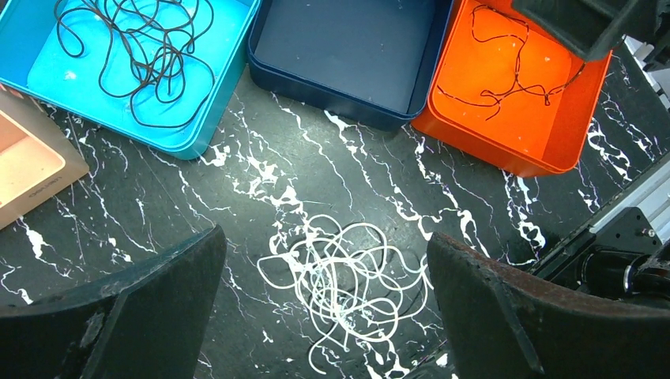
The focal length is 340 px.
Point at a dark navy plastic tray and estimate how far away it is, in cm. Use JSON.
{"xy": [345, 53], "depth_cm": 38.8}
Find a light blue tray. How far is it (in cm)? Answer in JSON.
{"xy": [57, 76], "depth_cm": 33.5}
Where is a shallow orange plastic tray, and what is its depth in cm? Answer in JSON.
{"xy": [528, 140], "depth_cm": 42.0}
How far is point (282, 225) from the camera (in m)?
0.37
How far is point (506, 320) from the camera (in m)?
0.08
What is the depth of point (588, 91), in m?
0.39
